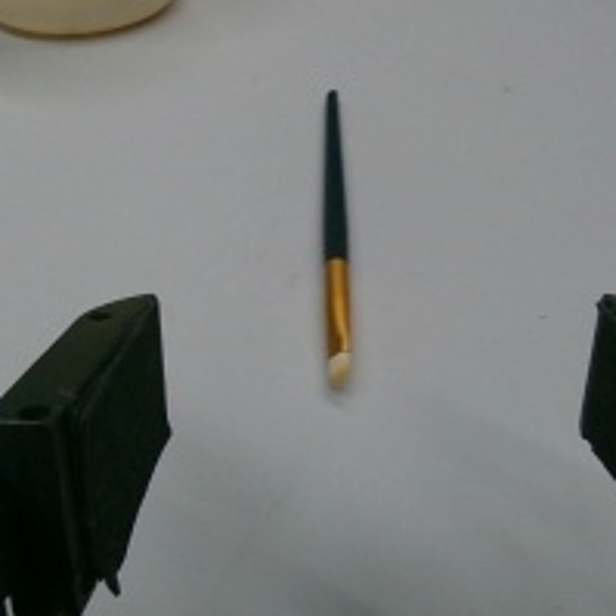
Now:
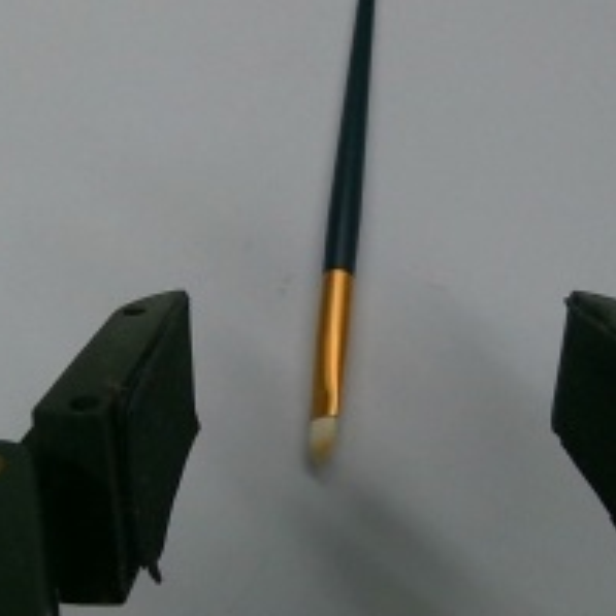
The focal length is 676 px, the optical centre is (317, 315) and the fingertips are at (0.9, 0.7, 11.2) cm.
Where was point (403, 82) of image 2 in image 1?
[369, 150]
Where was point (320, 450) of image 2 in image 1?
[337, 381]
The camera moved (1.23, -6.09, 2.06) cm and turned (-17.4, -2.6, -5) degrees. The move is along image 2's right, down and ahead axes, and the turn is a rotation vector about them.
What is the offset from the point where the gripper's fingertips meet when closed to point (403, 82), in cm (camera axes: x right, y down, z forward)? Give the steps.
In image 1: (369, 150)
Lens distortion: small
Without the rotation = (369, 150) rotated by (17.4, 2.6, 5) degrees = (435, -87)
Parallax in y = -87 - 82 = -169 px
Pixels from centre = -87 - 315 = -402 px
Depth = (focal length * move down - pixels from centre * move ahead) / parallax = (676 * (-6.09) - (-402) * 2.06) / (-169) = (-4116.84 - (-828.12)) / (-169) = -3288.72 / (-169) = 19.5 cm
Right of the camera = (x - centre x) * depth / focal length = (403 - 317) * 19.5 / 676 = 2.5 cm
Down from the camera = (y - centre y) * depth / focal length = (82 - 315) * 19.5 / 676 = -6.7 cm
Offset = (right, down, depth) - fingertips = (2.5, -6.7, 19.5) - (0.9, 0.7, 11.2) = (1.6, -7.4, 8.3) cm
Between the fingers? no
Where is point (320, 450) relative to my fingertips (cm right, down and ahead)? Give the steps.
In image 1: (337, 381)
Lens distortion: small
Without the rotation = (337, 381) rotated by (17.4, 2.6, 5) degrees = (372, 177)
Parallax in y = 177 - 450 = -273 px
Pixels from centre = 177 - 315 = -138 px
Depth = (focal length * move down - pixels from centre * move ahead) / parallax = (676 * (-6.09) - (-138) * 2.06) / (-273) = (-4116.84 - (-284.28)) / (-273) = -3832.56 / (-273) = 14.0 cm
Right of the camera = (x - centre x) * depth / focal length = (320 - 317) * 14.0 / 676 = 0.1 cm
Down from the camera = (y - centre y) * depth / focal length = (450 - 315) * 14.0 / 676 = 2.8 cm
Offset = (right, down, depth) - fingertips = (0.1, 2.8, 14.0) - (0.9, 0.7, 11.2) = (-0.8, 2.1, 2.8) cm
Between the fingers? no
